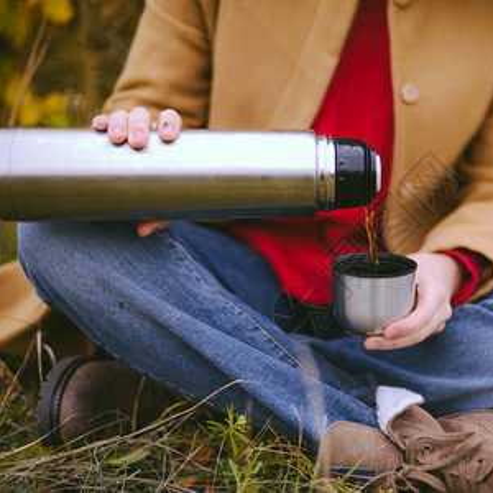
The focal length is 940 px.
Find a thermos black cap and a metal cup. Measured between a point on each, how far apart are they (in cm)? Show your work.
Thermos black cap: pixel (355, 173), depth ≈ 79.3 cm
Metal cup: pixel (372, 291), depth ≈ 80.1 cm
Gap across the image ≈ 10.2 cm
Depth gap = 80.1 - 79.3 = 0.8 cm
Total distance = sqrt(gap across the image^2 + depth gap^2) = sqrt(10.2^2 + 0.8^2) = 10.2 cm
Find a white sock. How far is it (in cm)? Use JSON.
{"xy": [393, 403], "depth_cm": 88.9}
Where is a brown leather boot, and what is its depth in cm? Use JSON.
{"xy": [96, 401], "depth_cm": 94.3}
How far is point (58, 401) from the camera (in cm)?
92.4
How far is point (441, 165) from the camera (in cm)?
104.6
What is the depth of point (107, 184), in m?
0.798
